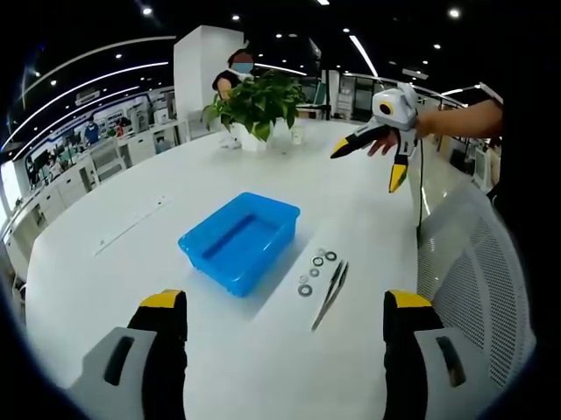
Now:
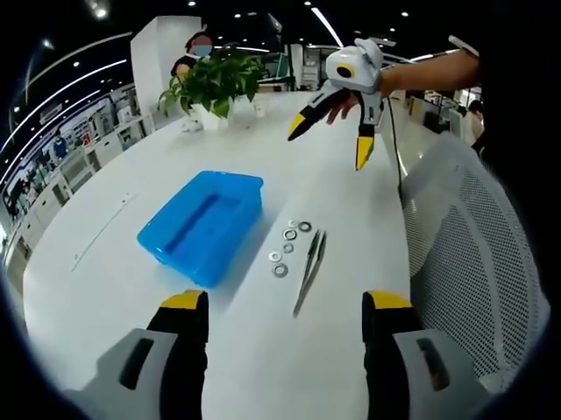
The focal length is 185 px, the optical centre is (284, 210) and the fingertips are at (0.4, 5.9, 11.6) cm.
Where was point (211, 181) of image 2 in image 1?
[251, 203]
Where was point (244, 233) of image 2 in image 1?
[278, 254]
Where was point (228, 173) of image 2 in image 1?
[268, 198]
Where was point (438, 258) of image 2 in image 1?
[444, 295]
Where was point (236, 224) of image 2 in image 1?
[273, 246]
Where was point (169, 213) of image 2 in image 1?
[211, 226]
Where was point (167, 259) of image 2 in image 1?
[204, 266]
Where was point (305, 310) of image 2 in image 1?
[322, 327]
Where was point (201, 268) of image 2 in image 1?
[235, 279]
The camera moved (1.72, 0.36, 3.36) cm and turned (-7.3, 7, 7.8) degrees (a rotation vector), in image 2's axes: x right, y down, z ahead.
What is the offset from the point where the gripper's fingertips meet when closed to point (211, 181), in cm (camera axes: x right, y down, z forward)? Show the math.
Match in image 1: (251, 203)
Lens distortion: too large to triangulate
Depth ≈ 29.7 cm
Right of the camera ≈ -12.4 cm
Down from the camera ≈ -4.9 cm
Offset = (right, down, depth) - fingertips = (-12.4, -4.9, 29.7) - (0.4, 5.9, 11.6) = (-12.8, -10.8, 18.1) cm
Is that point where the fingertips would close? no
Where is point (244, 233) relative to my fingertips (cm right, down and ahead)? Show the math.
Match in image 1: (278, 254)
Lens distortion: small
With the camera's turn undone = (278, 254) rotated by (7.3, -7, -7.8) degrees = (260, 232)
Parallax in x = 260 - 244 = 16 px
Pixels from centre = 260 - 284 = -24 px
Depth = (focal length × move right - pixels from centre × move ahead) / parallax = (185 × 1.72 - (-24) × 3.36) / 16 = (318.2 - (-80.64)) / 16 = 398.84 / 16 = 24.9 cm
Right of the camera = (x - centre x) × depth / focal length = (244 - 284) × 24.9 / 185 = -5.4 cm
Down from the camera = (y - centre y) × depth / focal length = (233 - 210) × 24.9 / 185 = 3.1 cm
Offset = (right, down, depth) - fingertips = (-5.4, 3.1, 24.9) - (0.4, 5.9, 11.6) = (-5.8, -2.8, 13.3) cm
Is that point where the fingertips would close? no
